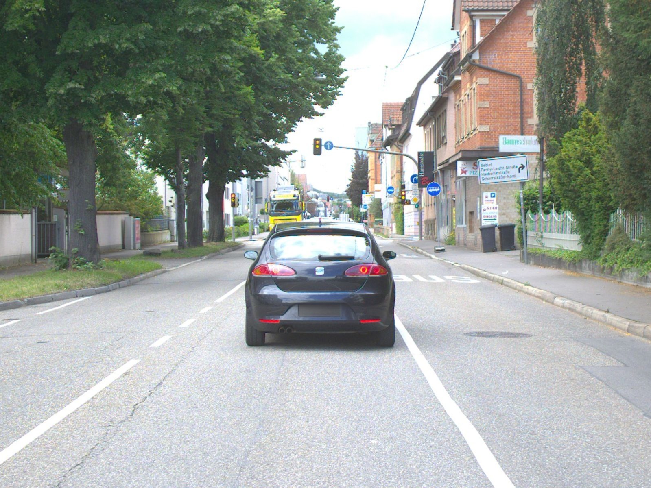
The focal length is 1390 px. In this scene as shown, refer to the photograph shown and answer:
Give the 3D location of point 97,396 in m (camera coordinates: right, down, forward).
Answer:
(-1.99, 1.33, 12.18)

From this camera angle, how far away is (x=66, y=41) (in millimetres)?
33243

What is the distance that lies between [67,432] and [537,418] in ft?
11.6

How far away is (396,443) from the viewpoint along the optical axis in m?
9.49

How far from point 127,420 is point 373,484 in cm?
322

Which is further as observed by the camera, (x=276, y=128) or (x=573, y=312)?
(x=276, y=128)

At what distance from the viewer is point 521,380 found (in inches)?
522

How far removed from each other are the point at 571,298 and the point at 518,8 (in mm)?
35296

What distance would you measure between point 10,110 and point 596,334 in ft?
63.9

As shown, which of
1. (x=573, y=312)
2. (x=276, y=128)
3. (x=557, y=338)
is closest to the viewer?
(x=557, y=338)

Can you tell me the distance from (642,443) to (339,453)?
2161 millimetres

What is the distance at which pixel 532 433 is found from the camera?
9952 millimetres

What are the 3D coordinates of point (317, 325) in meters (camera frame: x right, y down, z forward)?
(-0.09, 0.87, 15.08)

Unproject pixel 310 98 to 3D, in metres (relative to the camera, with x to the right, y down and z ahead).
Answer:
(-0.76, -7.44, 71.49)

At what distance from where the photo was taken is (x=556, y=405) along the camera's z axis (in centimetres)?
1140

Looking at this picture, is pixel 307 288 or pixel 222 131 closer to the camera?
pixel 307 288

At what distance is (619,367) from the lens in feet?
47.5

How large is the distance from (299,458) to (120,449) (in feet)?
4.63

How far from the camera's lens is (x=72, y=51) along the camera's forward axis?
3154cm

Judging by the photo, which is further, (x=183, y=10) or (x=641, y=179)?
(x=183, y=10)

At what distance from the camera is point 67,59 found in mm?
33548

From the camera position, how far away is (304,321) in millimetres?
15076

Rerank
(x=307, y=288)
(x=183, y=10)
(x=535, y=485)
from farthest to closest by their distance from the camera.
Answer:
1. (x=183, y=10)
2. (x=307, y=288)
3. (x=535, y=485)
